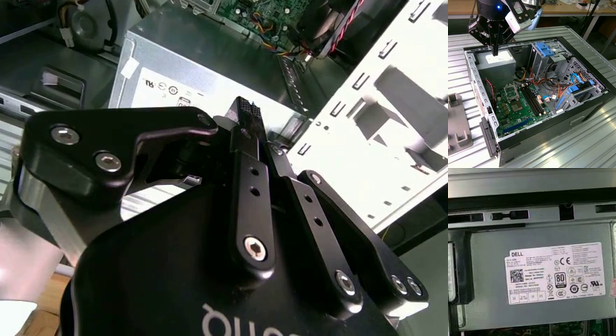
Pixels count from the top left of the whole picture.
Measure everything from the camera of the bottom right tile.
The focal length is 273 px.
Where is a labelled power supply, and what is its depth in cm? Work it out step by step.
Position in the image: (545, 276)
Edges: (518, 208), (527, 325)
Apparent size = sqrt((527 - 518)^2 + (325 - 208)^2) = 117 px
Actual size ≈ 9.1 cm
Distance = focal length * actual size / apparent size = 273 * 9.1 / 117 = 21.2 cm
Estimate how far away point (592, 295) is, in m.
0.217
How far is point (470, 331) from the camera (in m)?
0.217
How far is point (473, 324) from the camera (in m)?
0.213
